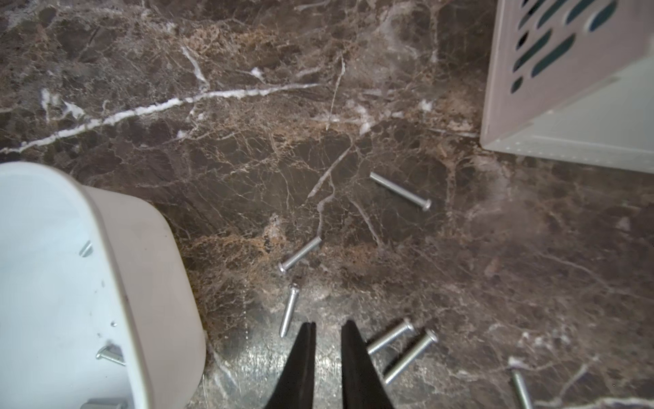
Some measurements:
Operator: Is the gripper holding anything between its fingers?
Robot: No, nothing is between its fingers
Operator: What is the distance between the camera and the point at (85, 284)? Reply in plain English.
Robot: Roughly 17.1 centimeters.
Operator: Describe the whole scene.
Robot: Several small silver screws or bolts are scattered on a dark brown marble-patterned surface with pale veins. A white container with a few metal pieces inside is on the left, and part of a pale container with slotted holes is at the upper right. Two dark gripper fingers reach in from the bottom edge.
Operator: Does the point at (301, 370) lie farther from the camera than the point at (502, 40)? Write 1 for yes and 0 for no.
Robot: 0
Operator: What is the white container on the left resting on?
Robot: A brown marble-patterned surface
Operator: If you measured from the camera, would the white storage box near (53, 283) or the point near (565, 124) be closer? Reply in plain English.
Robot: The point near (565, 124), by the look of it.
